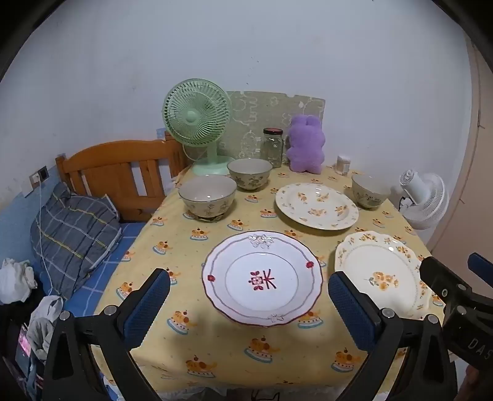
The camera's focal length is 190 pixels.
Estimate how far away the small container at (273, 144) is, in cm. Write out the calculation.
True size ≈ 7.8 cm
Edge pixels: (261, 146), (283, 148)
Size in the image = √((283 − 261)² + (148 − 146)²) = 22 px
Depth = focal length × true size / size in the image = 190 × 7.8 / 22 = 67.4 cm
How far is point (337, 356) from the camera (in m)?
0.177
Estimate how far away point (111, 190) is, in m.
0.828
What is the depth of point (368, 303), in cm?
6.9
